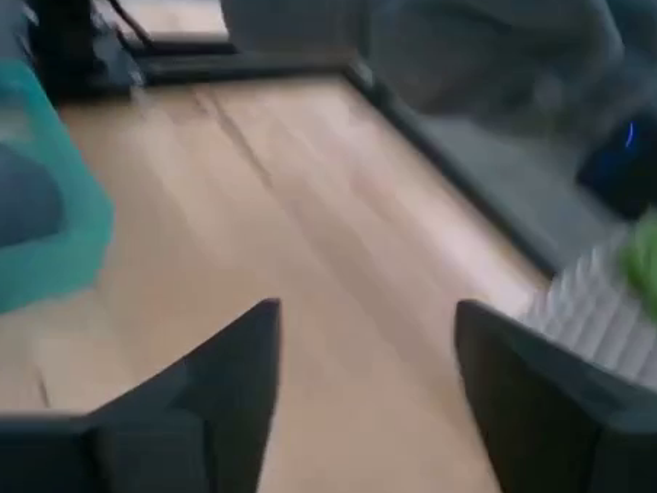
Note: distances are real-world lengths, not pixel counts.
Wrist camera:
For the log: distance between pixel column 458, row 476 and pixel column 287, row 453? 5.1 in.
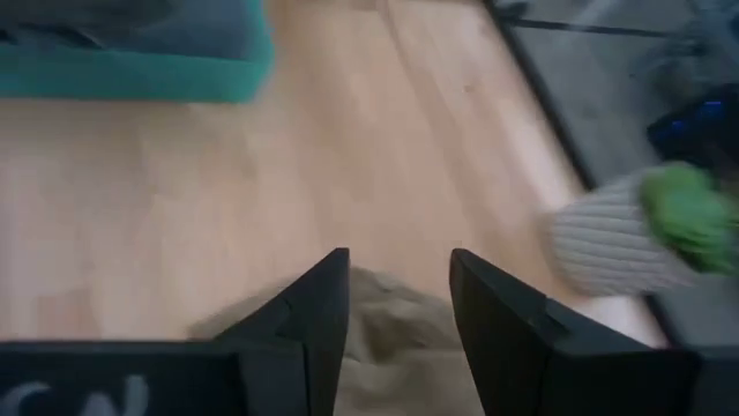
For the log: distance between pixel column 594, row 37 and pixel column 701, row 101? 34.5 in.
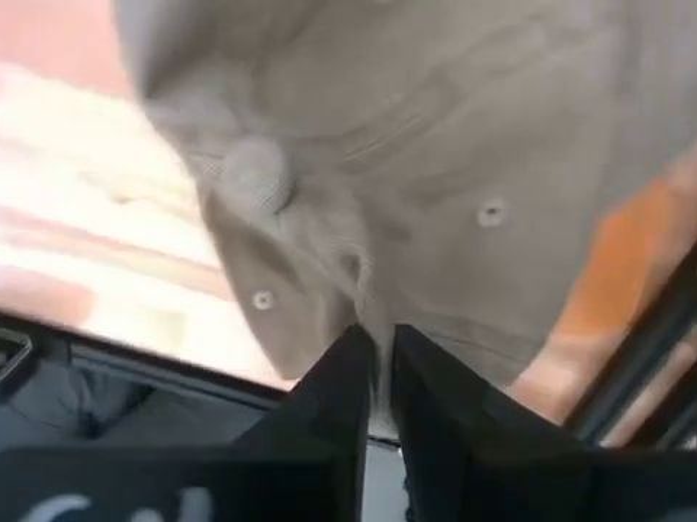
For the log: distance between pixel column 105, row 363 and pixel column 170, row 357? 2.2 in.
